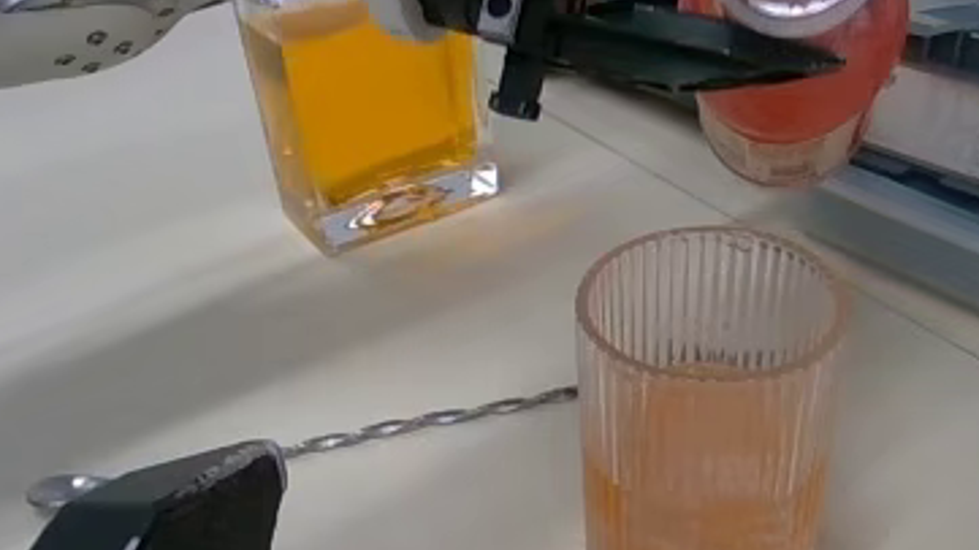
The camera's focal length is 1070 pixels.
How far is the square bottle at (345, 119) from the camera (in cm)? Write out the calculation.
Real size: about 9.2 cm
Edge pixels: (267, 138), (481, 88)
Size in the image = sqrt((481 - 267)^2 + (138 - 88)^2) = 220 px
Depth = focal length * real size / size in the image = 1070 * 9.2 / 220 = 44.7 cm
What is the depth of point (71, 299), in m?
0.431
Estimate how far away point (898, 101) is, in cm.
41.1
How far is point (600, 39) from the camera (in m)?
0.280
